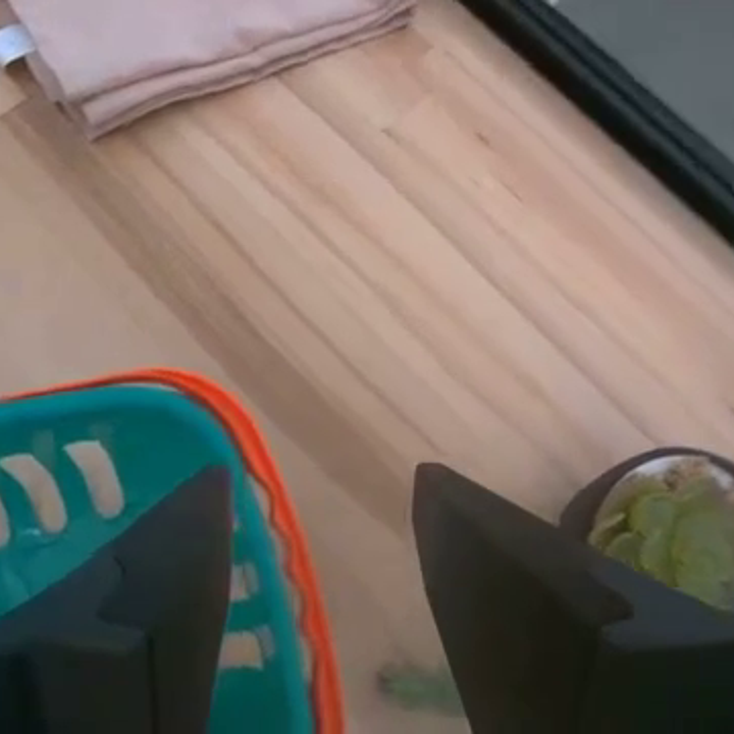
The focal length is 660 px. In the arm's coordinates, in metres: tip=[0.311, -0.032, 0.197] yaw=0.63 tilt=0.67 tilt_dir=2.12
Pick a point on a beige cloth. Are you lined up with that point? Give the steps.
Beige cloth: at (137, 54)
Where the gripper would land if lowered straight down: (278, 532)
Error right in the picture ≈ -0.073 m
Error up in the picture ≈ 0.258 m
Picture right, in the arm's axes = (cos(yaw), sin(yaw)) = (cos(0.63), sin(0.63)) = (0.808, 0.589)
Picture up, in the arm's axes = (-sin(yaw), cos(yaw)) = (-0.589, 0.808)
Move = error right · picture right + error up · picture up = -0.073 · (0.808, 0.589) + 0.258 · (-0.589, 0.808) = (-0.211, 0.165) m
New position = tip + move = (0.311, -0.032) + (-0.211, 0.165) = (0.100, 0.133) m
Distance to move = √((-0.211)² + 0.165²) = 0.268 m
Lined up (within 0.02 m)? 0.268 ≥ 0.02, so no
